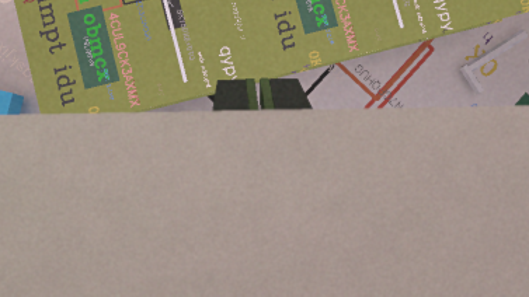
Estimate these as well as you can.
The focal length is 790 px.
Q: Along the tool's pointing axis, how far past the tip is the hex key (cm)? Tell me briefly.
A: 22.8 cm along the approach axis.
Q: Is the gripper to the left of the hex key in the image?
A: Yep
